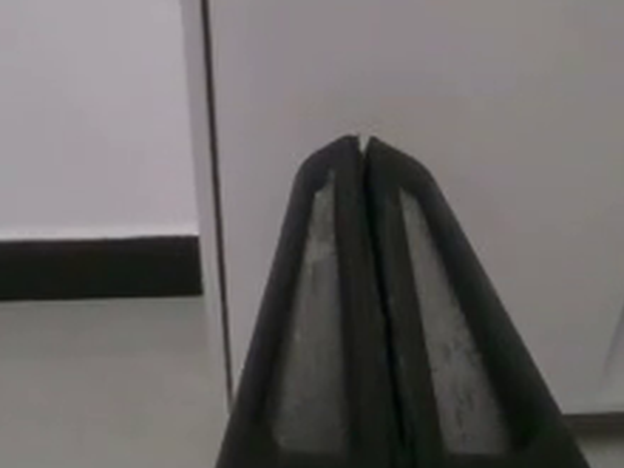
| point (24,216) depth (from camera) | 784 millimeters |
| point (568,245) depth (from camera) | 509 millimeters |
| nearer the camera, point (557,9) or point (157,370) | point (557,9) |
| sensor-to-point (15,350) distance | 797 millimeters |
